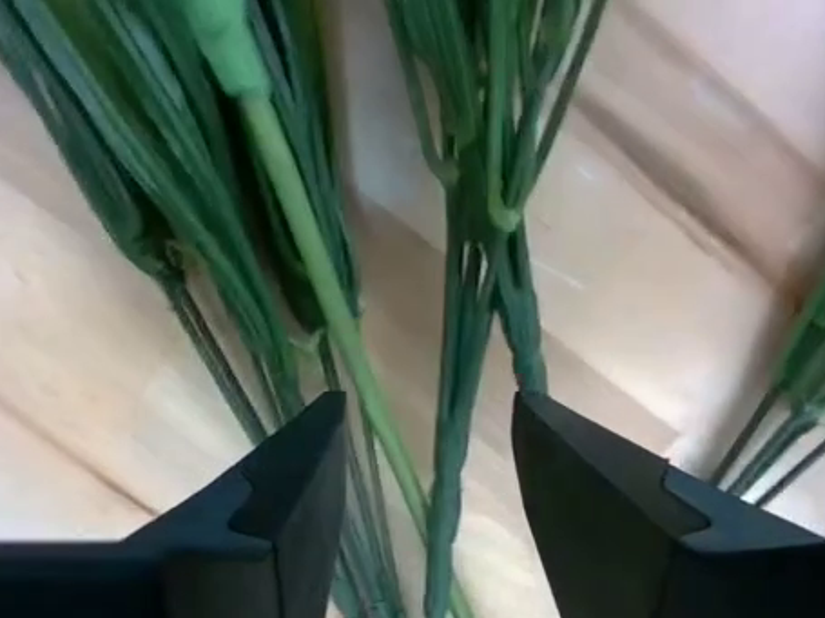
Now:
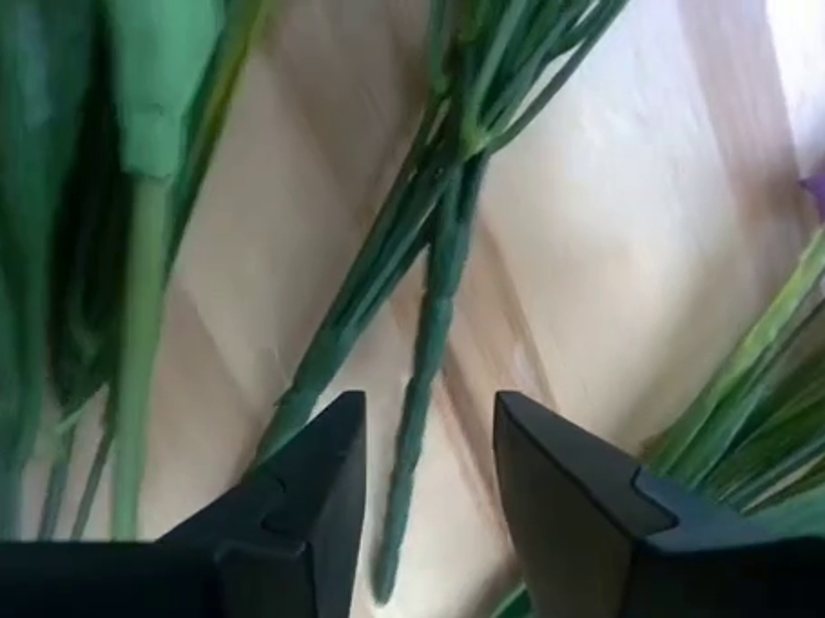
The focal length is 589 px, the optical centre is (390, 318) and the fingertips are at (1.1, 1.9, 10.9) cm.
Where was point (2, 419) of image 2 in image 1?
[272, 349]
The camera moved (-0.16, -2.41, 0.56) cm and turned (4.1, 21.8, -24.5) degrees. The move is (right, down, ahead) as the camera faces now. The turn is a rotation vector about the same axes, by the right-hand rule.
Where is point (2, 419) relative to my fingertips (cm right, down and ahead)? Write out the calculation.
Match in image 1: (272, 349)
Lens distortion: small
Without the rotation = (272, 349) rotated by (-4.1, -21.8, 24.5) degrees = (0, 285)
Parallax in y = 285 − 419 = -134 px
Pixels from centre = 285 − 318 = -33 px
Depth = (focal length × move down − pixels from centre × move ahead) / parallax = (589 × (-2.41) − (-33) × 0.56) / (-134) = (-1419.49 − (-18.48)) / (-134) = -1401.01 / (-134) = 10.5 cm
Right of the camera = (x − centre x) × depth / focal length = (2 − 390) × 10.5 / 589 = -6.9 cm
Down from the camera = (y − centre y) × depth / focal length = (419 − 318) × 10.5 / 589 = 1.8 cm
Offset = (right, down, depth) − fingertips = (-6.9, 1.8, 10.5) − (1.1, 1.9, 10.9) = (-8.0, -0.1, -0.4) cm
Between the fingers? no
